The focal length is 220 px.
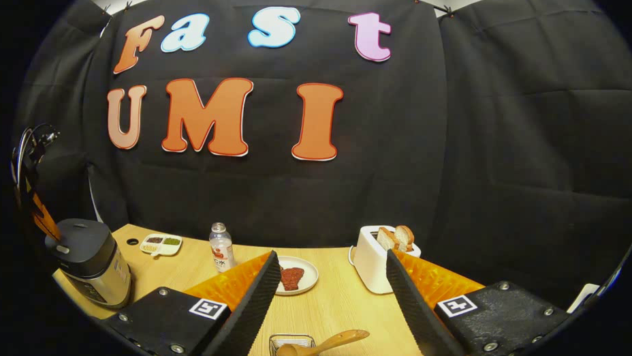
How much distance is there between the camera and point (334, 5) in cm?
63.6

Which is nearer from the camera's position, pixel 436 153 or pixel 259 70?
pixel 259 70

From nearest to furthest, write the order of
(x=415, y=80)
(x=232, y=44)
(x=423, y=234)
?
(x=232, y=44) < (x=415, y=80) < (x=423, y=234)

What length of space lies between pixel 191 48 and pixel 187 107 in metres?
0.270

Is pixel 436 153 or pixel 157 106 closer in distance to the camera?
pixel 157 106

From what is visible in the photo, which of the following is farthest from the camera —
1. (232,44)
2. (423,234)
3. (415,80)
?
(423,234)

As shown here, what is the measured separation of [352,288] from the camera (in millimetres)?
539

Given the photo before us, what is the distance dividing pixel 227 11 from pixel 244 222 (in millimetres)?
960

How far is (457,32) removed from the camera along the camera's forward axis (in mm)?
666

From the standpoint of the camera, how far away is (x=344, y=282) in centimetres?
57.1

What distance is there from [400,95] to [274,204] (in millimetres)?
680

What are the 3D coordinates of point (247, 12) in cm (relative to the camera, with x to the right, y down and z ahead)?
(-28.9, -71.5, 58.5)

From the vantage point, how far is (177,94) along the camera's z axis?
64.0cm

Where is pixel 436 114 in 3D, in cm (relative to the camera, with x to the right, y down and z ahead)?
(51.5, -29.9, 79.1)

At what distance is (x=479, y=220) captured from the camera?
2.100ft

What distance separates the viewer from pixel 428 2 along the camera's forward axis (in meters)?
0.701

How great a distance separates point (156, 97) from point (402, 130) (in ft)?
3.231

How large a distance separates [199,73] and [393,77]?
0.748m

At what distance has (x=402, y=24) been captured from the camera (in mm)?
695

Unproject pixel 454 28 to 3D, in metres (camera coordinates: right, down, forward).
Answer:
(0.695, -0.840, 0.677)

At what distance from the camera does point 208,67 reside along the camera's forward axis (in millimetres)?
630

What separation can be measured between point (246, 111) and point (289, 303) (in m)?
0.685
